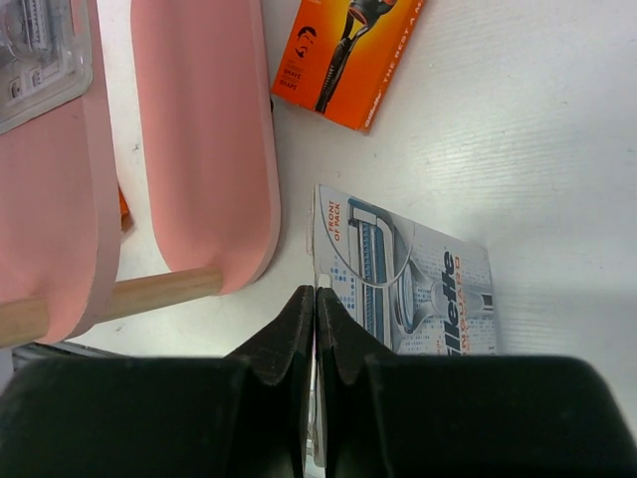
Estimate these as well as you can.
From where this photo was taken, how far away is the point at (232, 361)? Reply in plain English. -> It's about 1.5 inches away.
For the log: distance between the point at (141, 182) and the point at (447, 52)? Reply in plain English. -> roughly 15.4 inches
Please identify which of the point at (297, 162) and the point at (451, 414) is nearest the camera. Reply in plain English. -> I'd say the point at (451, 414).
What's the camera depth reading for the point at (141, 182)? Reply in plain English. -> 19.8 inches or so.
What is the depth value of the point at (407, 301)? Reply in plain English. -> Around 7.5 inches.
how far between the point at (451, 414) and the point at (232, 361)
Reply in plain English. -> About 0.8 inches.
